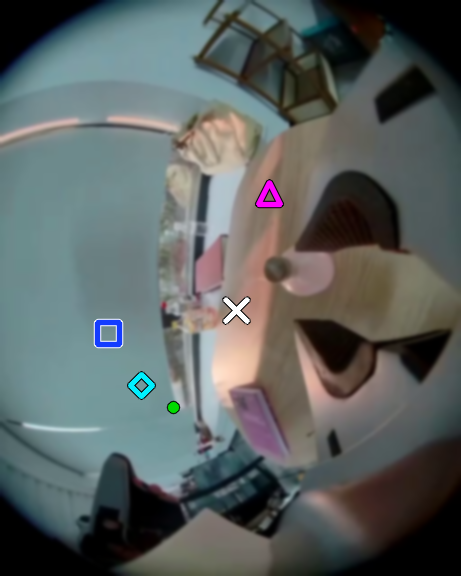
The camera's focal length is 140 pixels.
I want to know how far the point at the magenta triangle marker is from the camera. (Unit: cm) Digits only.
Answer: 25.6
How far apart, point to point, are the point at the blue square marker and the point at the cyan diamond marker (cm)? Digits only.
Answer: 39.7
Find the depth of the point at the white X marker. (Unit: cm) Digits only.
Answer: 39.0
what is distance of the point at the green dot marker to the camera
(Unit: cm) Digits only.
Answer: 78.2
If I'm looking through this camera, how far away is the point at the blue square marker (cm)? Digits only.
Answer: 46.5
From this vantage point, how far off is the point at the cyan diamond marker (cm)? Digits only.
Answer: 60.7
